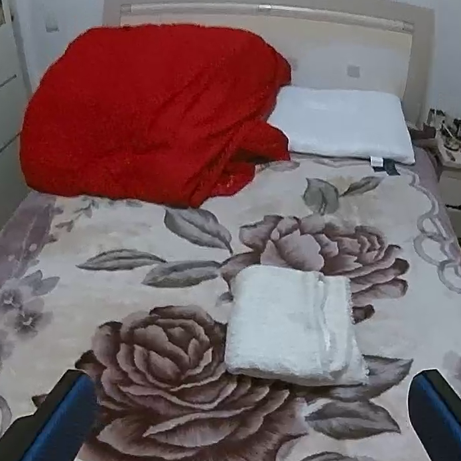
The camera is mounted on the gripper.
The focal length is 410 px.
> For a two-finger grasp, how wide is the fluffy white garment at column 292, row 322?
roughly 24.9cm
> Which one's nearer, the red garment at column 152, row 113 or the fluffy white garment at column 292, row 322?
the fluffy white garment
